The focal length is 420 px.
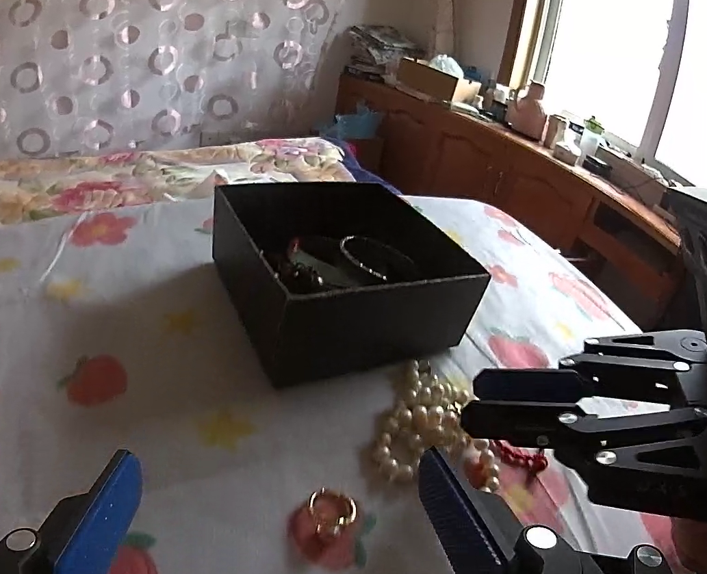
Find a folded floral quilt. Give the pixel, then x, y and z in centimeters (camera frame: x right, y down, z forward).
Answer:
(118,178), at (-62.8, -32.0, 100.8)

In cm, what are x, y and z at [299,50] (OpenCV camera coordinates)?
(-22.1, -121.4, 189.4)

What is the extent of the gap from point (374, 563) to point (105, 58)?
2029 millimetres

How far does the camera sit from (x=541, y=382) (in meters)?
0.184

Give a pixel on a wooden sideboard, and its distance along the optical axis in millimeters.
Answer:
(522, 158), 1392 millimeters

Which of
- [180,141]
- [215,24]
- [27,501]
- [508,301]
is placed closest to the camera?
[27,501]

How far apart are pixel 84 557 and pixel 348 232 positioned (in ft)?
0.919

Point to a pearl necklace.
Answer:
(409,425)

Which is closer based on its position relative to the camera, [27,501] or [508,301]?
[27,501]

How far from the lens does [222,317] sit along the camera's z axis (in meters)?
0.236

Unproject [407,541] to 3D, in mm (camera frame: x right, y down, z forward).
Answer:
(26, 103, 151)

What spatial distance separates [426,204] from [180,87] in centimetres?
174.7

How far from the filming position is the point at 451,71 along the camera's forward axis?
64.94 inches

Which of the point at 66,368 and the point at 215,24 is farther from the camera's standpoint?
the point at 215,24

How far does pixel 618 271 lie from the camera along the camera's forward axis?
4.157 ft

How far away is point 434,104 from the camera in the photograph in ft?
5.490

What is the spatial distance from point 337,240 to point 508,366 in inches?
5.99

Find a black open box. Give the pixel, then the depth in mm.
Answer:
(351, 302), 187 mm

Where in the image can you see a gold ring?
[332,510]

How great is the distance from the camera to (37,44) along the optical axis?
1194 mm

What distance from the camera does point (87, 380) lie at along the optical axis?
174mm

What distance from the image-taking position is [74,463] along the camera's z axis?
0.449ft
